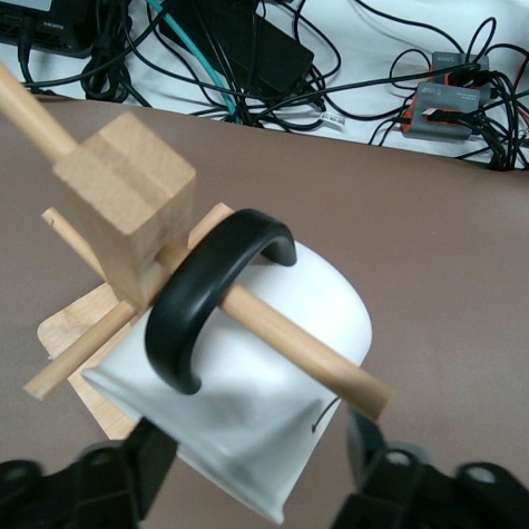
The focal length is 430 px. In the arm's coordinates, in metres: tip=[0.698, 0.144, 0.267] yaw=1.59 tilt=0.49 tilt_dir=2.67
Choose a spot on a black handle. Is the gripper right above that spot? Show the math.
Black handle: pixel (248, 233)
Where the gripper would land: (261, 429)
Gap right in the image ≈ -0.015 m
Gap up in the image ≈ 0.052 m
Image right, in the arm's axes = (cos(yaw), sin(yaw)) = (cos(1.59), sin(1.59)) = (-0.019, 1.000)
Image up, in the arm's axes = (-sin(yaw), cos(yaw)) = (-1.000, -0.019)
Move = gap right · image right + gap up · image up = -0.015 · (-0.019, 1.000) + 0.052 · (-1.000, -0.019) = (-0.052, -0.016) m
Target = tip + move = (0.698, 0.144) + (-0.052, -0.016) = (0.646, 0.128) m
Distance to move = √((-0.052)² + (-0.016)²) = 0.054 m
Lined up (within 0.02 m)? 0.054 ≥ 0.02, so no
